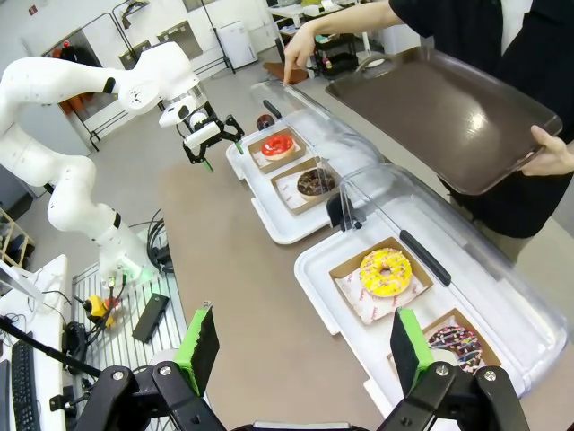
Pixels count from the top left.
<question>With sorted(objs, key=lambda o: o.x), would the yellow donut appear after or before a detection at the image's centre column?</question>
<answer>after</answer>
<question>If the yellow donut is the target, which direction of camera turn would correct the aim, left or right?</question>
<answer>right</answer>
